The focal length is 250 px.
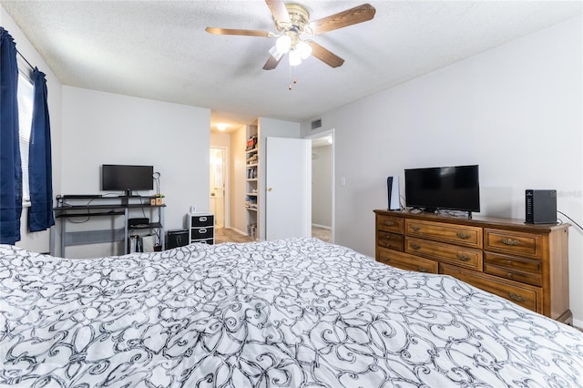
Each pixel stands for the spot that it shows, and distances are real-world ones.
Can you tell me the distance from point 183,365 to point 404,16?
8.42 ft

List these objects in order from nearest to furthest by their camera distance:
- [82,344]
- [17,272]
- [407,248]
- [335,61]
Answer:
[82,344]
[17,272]
[335,61]
[407,248]

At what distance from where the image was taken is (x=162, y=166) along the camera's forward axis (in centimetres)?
411

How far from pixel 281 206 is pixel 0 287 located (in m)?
4.01

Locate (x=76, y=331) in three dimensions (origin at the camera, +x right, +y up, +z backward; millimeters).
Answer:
(-676, -435, -804)

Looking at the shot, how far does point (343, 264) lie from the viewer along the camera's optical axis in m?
1.53

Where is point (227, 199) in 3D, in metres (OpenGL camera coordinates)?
(-1.66, -0.15, -6.60)

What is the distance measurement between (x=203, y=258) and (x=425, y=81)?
3.12m

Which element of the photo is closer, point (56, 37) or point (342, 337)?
point (342, 337)

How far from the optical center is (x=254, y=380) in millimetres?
630

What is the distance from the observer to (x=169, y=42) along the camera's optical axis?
2393 mm

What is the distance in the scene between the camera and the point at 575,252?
80.4 inches

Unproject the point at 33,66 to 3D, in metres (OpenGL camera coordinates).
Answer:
(-2.53, 1.24, -2.49)

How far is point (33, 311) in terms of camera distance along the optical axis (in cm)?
97

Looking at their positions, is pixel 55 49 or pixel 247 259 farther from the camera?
pixel 55 49

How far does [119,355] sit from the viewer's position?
74 centimetres

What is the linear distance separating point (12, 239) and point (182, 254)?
4.79ft

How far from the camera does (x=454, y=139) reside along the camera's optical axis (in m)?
2.79

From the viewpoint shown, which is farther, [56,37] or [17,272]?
[56,37]

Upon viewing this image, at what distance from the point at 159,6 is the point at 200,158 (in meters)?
2.65

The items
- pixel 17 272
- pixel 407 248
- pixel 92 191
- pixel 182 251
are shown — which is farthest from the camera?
pixel 92 191

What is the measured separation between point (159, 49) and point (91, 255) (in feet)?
9.86

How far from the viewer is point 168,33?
2254mm
